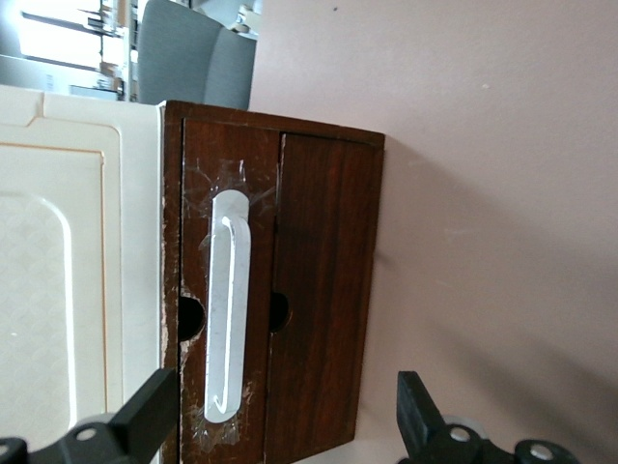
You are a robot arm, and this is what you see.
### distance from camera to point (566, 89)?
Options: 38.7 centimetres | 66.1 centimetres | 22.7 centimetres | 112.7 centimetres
22.7 centimetres

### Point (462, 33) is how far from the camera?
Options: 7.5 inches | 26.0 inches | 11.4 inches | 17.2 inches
11.4 inches

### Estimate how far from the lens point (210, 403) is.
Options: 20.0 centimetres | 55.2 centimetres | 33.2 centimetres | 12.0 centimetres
33.2 centimetres

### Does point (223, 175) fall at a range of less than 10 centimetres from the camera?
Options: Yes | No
No

